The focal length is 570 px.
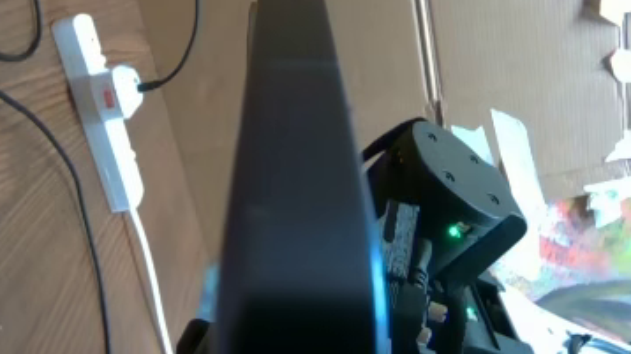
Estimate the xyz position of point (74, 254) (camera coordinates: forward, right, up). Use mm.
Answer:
(485, -211, -68)

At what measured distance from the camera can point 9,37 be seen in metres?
0.436

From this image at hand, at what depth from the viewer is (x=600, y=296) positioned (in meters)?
1.114

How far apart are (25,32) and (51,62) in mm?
47

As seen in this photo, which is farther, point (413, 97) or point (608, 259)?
point (608, 259)

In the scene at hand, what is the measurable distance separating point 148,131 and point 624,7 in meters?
0.753

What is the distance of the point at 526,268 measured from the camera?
1.077 metres

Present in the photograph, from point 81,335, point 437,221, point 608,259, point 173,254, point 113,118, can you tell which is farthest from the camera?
point 608,259

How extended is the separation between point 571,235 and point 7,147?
0.952m

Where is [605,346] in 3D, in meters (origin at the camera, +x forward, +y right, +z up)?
(0.396, 0.185, -0.109)

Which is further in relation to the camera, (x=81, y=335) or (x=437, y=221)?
(x=81, y=335)

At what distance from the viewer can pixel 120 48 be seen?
0.732 metres

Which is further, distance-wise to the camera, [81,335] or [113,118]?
[113,118]

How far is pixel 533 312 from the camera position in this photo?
1.196 ft

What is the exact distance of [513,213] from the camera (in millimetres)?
264

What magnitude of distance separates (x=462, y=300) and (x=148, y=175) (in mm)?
542

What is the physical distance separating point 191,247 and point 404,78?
1.439ft

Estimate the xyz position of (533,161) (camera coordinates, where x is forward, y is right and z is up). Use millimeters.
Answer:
(1006, 362, 28)

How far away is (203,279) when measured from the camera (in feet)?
3.094

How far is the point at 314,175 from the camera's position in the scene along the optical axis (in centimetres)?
6.5

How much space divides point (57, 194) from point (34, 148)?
4.7 centimetres

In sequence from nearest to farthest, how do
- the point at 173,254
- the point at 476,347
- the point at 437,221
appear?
the point at 437,221 < the point at 476,347 < the point at 173,254

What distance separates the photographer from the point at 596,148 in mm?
1004
